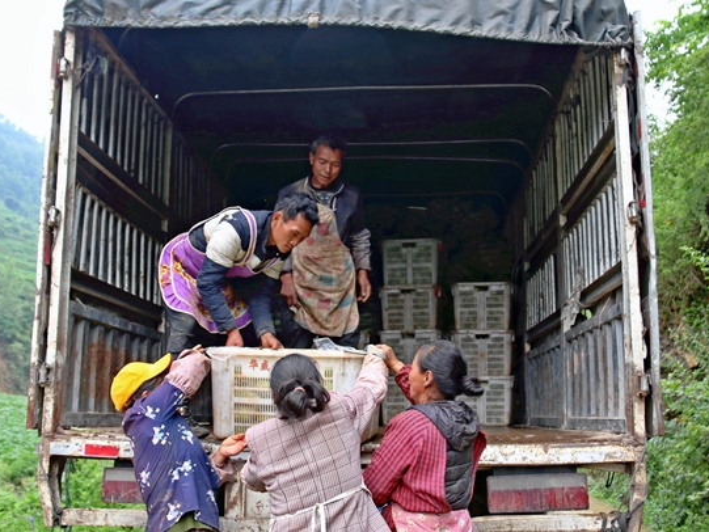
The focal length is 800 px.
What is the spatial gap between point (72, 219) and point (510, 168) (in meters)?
5.00

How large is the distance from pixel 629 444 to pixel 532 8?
2164 millimetres

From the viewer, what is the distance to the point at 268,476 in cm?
302

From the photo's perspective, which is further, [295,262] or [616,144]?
[295,262]

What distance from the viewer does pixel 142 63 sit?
580cm

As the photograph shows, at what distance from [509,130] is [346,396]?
4626 millimetres

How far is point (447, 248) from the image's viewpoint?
8544 millimetres

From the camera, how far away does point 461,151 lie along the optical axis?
25.6ft

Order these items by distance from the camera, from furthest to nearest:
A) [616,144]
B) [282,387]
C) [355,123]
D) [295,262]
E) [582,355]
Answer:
1. [355,123]
2. [295,262]
3. [582,355]
4. [616,144]
5. [282,387]

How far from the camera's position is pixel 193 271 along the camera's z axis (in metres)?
4.66

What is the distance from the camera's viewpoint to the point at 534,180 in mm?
7278

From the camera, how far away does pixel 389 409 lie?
706cm

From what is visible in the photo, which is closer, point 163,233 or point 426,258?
point 163,233

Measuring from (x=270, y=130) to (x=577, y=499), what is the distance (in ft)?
15.3

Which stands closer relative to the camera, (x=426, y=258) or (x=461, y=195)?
(x=426, y=258)

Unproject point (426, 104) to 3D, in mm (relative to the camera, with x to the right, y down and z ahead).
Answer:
(607, -1363, 6778)

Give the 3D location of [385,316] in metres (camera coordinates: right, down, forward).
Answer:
(0.29, 0.46, 7.39)

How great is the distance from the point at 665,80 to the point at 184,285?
741cm

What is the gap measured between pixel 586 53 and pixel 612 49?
1022mm

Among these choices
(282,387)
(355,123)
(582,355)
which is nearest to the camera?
(282,387)

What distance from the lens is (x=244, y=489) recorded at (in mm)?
3643

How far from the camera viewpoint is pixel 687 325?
8.69 m

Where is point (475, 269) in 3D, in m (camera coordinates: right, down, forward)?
(1.26, 0.03, 8.38)
